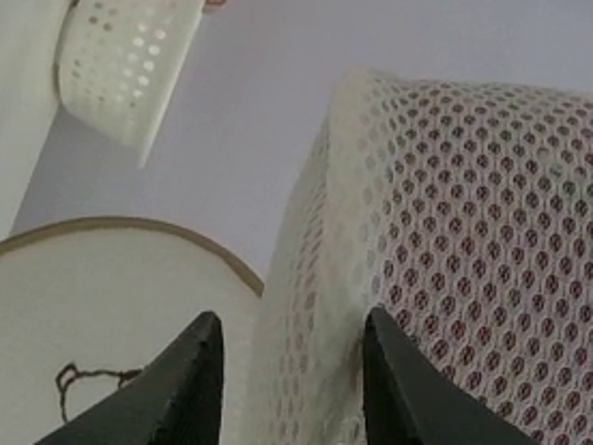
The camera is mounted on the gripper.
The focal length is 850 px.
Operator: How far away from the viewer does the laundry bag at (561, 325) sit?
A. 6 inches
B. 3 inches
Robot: A
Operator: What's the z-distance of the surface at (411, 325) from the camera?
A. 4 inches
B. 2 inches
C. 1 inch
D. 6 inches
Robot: D
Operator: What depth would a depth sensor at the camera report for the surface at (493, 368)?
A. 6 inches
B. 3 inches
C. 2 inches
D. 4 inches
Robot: A
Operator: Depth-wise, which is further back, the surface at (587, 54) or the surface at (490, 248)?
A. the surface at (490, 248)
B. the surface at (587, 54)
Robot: B
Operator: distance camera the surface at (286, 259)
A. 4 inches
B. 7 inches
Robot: B
